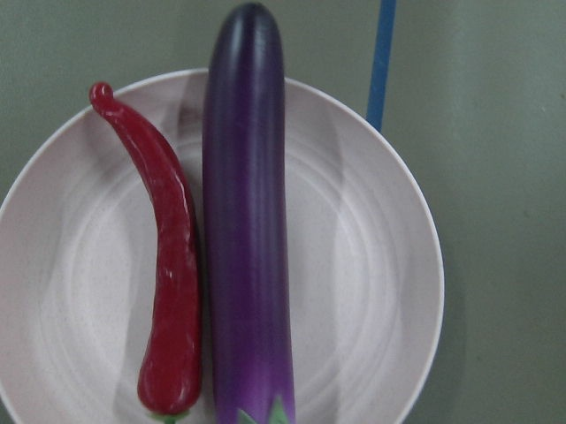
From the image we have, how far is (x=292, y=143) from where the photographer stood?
9.46 inches

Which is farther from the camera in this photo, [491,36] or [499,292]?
[491,36]

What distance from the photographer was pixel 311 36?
0.865 ft

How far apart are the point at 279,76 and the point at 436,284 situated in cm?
13.7

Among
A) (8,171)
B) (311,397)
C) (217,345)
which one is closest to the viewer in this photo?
(217,345)

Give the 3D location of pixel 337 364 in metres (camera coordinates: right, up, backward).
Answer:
(0.029, -0.081, -0.223)

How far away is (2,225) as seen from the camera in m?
0.20

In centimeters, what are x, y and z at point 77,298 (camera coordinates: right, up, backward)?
(-11.0, -4.5, -22.0)

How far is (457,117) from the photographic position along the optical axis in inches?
10.22

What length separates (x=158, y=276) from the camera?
0.21 m

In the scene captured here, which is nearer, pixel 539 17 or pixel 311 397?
pixel 311 397

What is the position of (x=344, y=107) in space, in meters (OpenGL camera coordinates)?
(0.033, 0.058, -0.224)

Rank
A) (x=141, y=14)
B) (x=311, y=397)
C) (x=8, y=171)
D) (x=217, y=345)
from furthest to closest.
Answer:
1. (x=141, y=14)
2. (x=8, y=171)
3. (x=311, y=397)
4. (x=217, y=345)

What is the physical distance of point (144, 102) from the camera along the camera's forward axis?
0.22 m

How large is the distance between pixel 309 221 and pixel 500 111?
5.66 inches

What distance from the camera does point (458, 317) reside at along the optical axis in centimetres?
23.7

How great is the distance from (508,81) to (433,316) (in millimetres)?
164

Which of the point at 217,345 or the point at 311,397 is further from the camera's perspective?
the point at 311,397

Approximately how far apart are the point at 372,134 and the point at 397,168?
0.074ft

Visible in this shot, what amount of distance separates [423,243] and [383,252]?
0.02 metres

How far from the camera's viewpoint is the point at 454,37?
0.27m

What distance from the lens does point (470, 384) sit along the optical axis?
23.0 cm

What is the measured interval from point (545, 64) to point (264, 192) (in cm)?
21.3
